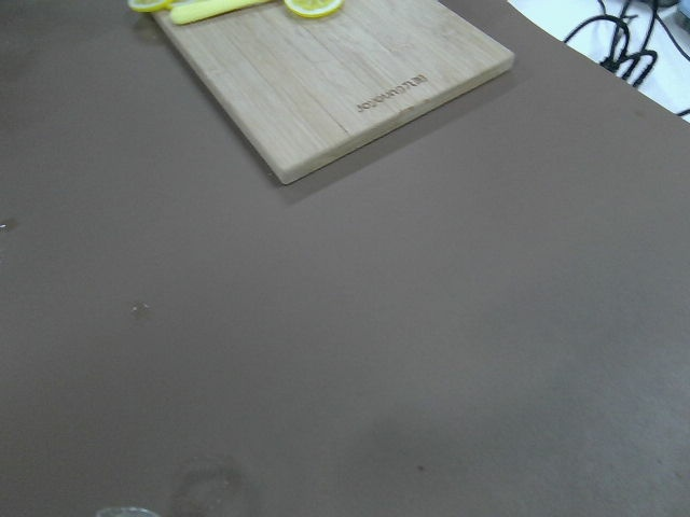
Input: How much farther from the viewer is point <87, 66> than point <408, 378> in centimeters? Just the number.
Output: 19.1
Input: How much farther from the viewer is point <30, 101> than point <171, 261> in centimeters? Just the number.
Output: 10.9
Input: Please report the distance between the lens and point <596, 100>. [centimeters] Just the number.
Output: 42.9
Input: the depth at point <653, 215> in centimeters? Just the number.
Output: 36.2
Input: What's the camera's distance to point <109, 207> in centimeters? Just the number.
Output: 39.6
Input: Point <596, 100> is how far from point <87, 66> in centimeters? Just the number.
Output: 48.3
